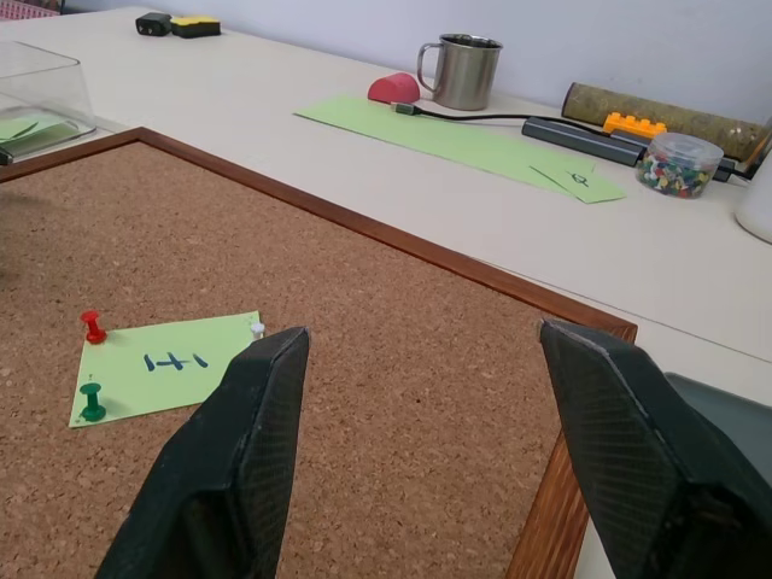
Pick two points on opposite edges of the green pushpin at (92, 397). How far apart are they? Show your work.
Actual size ≈ 1.5 cm
Opposite edges: (92, 382), (92, 421)
Apparent size = 421 − 382 = 39 px
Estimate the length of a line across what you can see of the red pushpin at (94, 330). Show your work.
Actual size ≈ 1.5 cm
Opposite edges: (90, 310), (98, 343)
Apparent size = √((98 − 90)² + (343 − 310)²) = 34 px
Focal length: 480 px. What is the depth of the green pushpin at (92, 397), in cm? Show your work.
Depth = focal length × actual size ÷ apparent size = 480 × 1.5 ÷ 39 = 18.5 cm
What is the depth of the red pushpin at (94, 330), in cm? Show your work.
Depth = focal length × actual size ÷ apparent size = 480 × 1.5 ÷ 34 = 21.2 cm
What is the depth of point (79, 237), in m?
0.269
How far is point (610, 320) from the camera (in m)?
0.254
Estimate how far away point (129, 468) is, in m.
0.163
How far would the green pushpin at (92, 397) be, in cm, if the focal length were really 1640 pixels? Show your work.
Depth = focal length × actual size ÷ apparent size = 1640 × 1.5 ÷ 39 = 63.1 cm
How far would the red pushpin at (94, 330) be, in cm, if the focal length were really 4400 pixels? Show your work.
Depth = focal length × actual size ÷ apparent size = 4400 × 1.5 ÷ 34 = 194.1 cm
